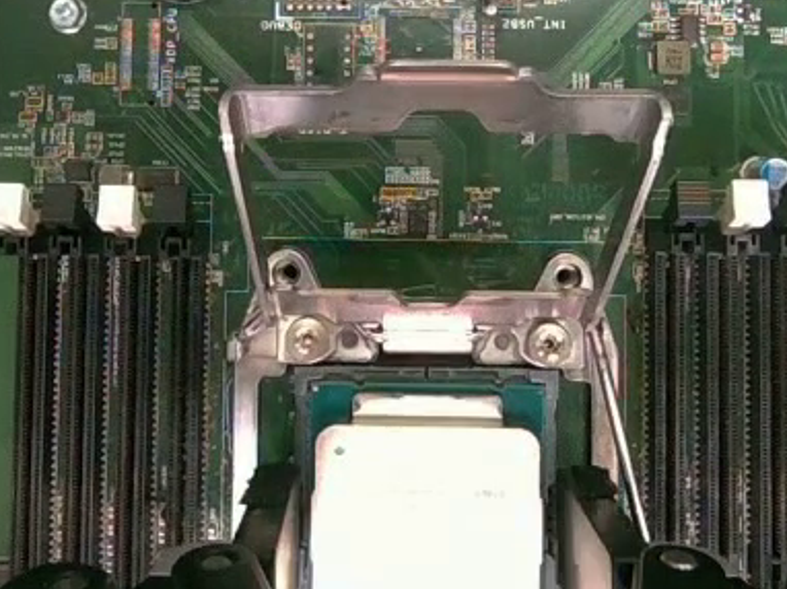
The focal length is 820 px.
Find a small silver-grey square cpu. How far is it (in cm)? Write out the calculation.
Position in the image: (425, 548)
Opposite edges: (312, 527), (540, 527)
Apparent size = 540 - 312 = 228 px
True size: about 4.2 cm
Distance from the camera = focal length * true size / apparent size = 820 * 4.2 / 228 = 15.1 cm
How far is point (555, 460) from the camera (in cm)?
15.9
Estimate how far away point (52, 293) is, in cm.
16.1
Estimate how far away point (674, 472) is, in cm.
15.8
